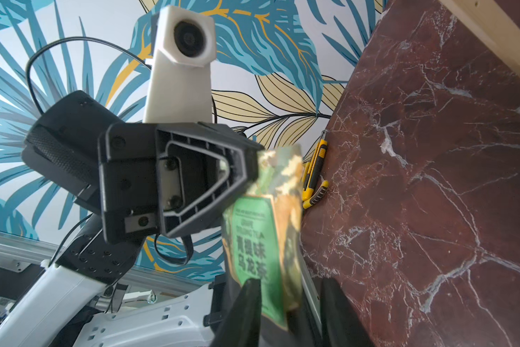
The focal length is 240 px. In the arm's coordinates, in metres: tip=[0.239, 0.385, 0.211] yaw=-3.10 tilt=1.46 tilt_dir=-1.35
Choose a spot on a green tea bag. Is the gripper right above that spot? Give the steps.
Green tea bag: pixel (263, 218)
Where the gripper would land: (290, 289)
Offset right in the image ≈ 0.008 m (measured parallel to the ground, though from here the point appears left of the landing spot)
Offset up in the image ≈ 0.020 m
Image right, in the arm's axes = (cos(yaw), sin(yaw)) = (cos(-3.10), sin(-3.10)) = (-0.999, -0.042)
Image up, in the arm's axes = (-sin(yaw), cos(yaw)) = (0.042, -0.999)
Move = offset right × image right + offset up × image up = 0.008 × (-0.999, -0.042) + 0.020 × (0.042, -0.999) = (-0.007, -0.020) m
Target = tip + move = (0.239, 0.385) + (-0.007, -0.020) = (0.232, 0.365) m
Length of the move = √((-0.007)² + (-0.020)²) = 0.021 m
Lined up (within 0.02 m)? 0.021 ≥ 0.02, so no
